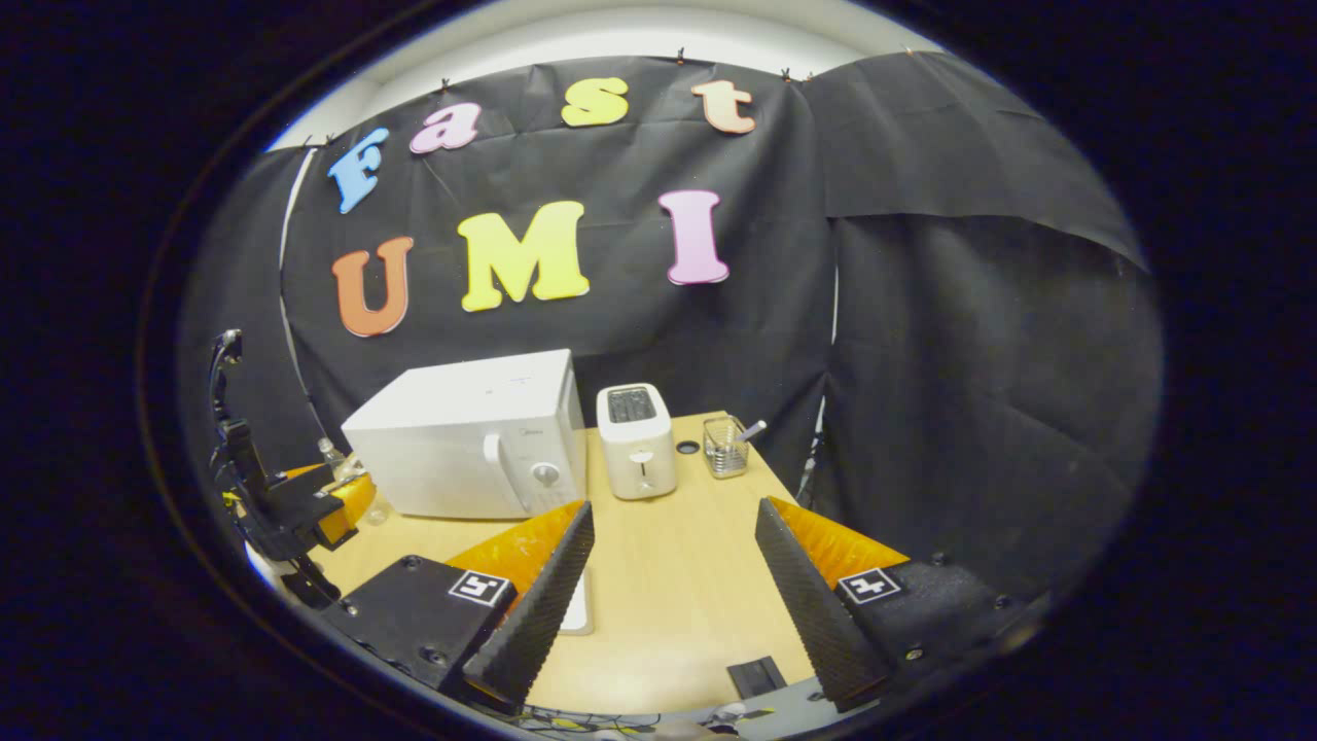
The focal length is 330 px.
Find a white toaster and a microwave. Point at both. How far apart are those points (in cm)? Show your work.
White toaster: at (633, 418), depth ≈ 55.7 cm
Microwave: at (464, 435), depth ≈ 41.2 cm
Offset in the image plane ≈ 24.2 cm
Depth offset = 55.7 - 41.2 = 14.5 cm
Straight-line distance = √(offset in the image plane² + depth offset²) = √(24.2² + 14.5²) = 28.2 cm
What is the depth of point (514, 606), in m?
0.06
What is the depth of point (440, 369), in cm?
61.1
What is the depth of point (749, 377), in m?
0.95
